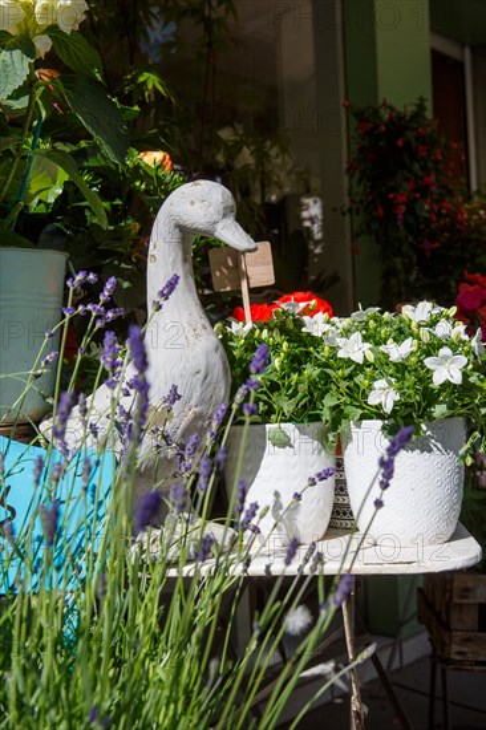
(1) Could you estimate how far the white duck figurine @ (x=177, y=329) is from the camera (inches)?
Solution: 54.1 inches
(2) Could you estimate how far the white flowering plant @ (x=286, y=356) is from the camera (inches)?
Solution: 55.5 inches
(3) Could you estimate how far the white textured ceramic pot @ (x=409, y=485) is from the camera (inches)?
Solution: 54.0 inches
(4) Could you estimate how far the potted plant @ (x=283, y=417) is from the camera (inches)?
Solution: 55.0 inches
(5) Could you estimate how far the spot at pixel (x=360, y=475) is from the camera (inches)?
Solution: 54.8 inches
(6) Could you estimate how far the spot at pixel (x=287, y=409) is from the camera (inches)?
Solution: 54.2 inches
